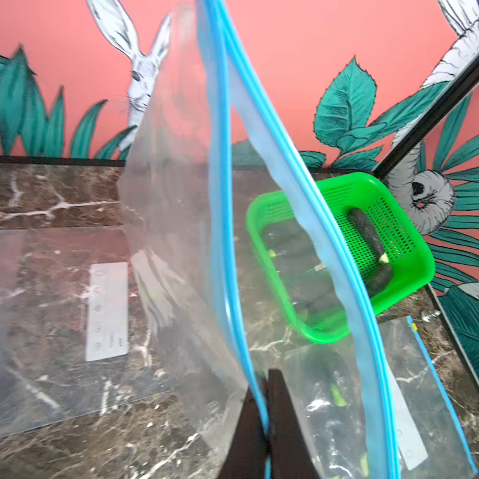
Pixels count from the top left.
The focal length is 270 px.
What's the biggest dimension of the white label @ [107, 300]?
A: 13.7 centimetres
B: 6.8 centimetres
Answer: A
Which one is closer to the lens, the basket @ [355, 190] or the white label @ [107, 300], in this image?
A: the white label
B: the basket
Answer: A
